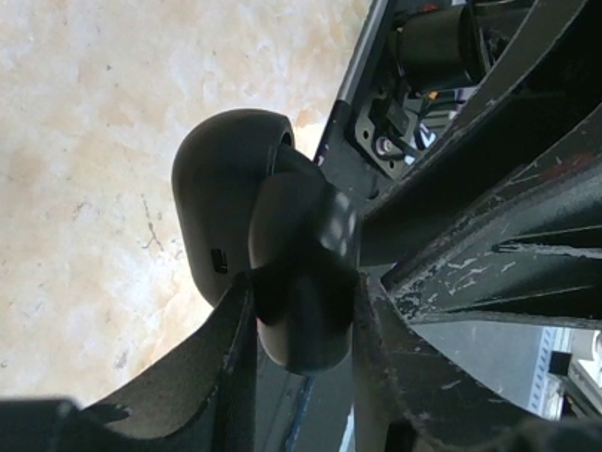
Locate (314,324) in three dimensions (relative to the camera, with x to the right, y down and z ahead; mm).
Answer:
(3, 21, 135)

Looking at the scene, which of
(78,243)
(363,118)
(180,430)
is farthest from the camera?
(363,118)

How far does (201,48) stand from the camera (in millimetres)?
355

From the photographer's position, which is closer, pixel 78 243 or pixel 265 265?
pixel 265 265

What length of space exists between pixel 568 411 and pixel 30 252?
77.8 centimetres

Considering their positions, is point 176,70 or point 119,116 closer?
point 119,116

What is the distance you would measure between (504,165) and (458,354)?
45.8 centimetres

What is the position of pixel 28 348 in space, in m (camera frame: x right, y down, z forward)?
(-0.119, 0.054, 0.283)

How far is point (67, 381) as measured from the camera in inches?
11.75

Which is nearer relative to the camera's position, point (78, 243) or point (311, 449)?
point (78, 243)

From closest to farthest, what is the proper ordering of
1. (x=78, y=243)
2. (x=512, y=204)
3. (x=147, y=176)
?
(x=512, y=204), (x=78, y=243), (x=147, y=176)

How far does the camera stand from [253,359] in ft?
0.38

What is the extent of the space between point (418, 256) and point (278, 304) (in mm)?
43

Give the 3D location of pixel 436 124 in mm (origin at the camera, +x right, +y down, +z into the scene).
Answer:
(113, -85, 534)

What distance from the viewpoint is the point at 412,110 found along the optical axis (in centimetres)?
50.9

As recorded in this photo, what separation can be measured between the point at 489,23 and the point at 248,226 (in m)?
0.35

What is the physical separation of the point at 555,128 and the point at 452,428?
0.413 feet

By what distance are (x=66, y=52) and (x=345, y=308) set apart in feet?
0.71

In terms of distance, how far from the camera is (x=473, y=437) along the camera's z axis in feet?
0.21

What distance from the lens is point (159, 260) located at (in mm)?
337

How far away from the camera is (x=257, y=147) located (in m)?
0.13

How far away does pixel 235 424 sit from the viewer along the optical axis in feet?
0.30

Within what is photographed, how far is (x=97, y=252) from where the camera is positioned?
1.012 ft
